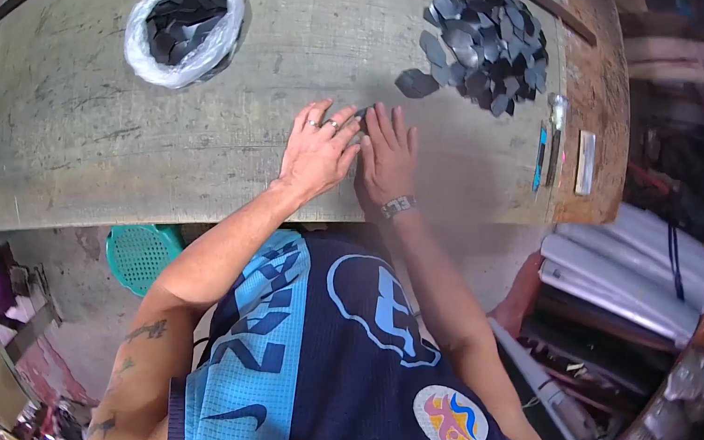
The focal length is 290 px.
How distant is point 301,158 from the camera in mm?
396

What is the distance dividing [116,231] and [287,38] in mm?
700

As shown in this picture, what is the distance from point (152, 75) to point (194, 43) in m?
0.08

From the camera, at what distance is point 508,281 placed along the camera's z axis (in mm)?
1735

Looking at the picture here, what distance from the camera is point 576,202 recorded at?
663 millimetres

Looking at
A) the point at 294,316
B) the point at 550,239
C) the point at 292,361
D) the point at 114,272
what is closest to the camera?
the point at 292,361

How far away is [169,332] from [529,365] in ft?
5.99

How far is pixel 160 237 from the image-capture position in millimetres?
666

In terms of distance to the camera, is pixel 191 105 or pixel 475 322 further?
pixel 191 105

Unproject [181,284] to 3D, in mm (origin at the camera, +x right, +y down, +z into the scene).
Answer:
(-197, 73, 286)

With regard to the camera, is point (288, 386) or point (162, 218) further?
point (162, 218)

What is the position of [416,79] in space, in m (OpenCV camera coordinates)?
(0.113, -0.242, 0.446)

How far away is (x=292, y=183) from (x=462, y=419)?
1.156 feet

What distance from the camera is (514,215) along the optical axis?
0.58 m

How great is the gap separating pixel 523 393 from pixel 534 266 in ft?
3.32

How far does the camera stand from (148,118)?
1.154 ft

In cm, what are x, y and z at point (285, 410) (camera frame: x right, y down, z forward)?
(-4.2, 12.4, 15.4)

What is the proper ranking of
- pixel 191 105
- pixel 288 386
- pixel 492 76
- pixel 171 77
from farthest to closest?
1. pixel 492 76
2. pixel 191 105
3. pixel 171 77
4. pixel 288 386

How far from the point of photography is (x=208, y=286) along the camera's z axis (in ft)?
1.01

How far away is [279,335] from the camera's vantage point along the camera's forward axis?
0.22m

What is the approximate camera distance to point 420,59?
436 millimetres

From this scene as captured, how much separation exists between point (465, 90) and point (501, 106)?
96 millimetres

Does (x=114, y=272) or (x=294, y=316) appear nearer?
(x=294, y=316)
